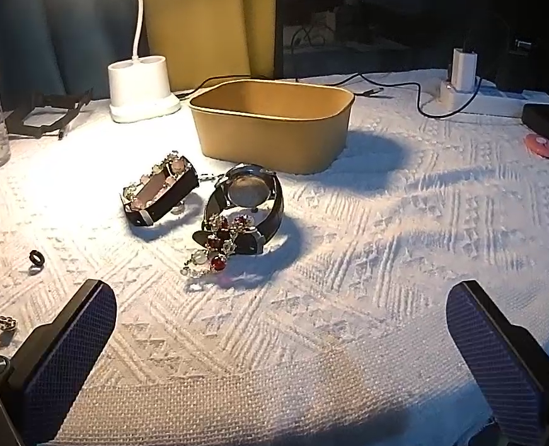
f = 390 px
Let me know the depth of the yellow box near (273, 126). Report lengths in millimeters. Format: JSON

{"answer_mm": 335}

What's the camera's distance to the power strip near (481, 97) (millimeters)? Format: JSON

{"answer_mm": 471}

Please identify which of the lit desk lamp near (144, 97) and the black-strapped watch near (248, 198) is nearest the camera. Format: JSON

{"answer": "black-strapped watch"}

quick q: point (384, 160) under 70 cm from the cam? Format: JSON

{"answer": true}

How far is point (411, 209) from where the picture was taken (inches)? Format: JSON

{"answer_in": 11.9}

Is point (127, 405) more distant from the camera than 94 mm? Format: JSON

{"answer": true}

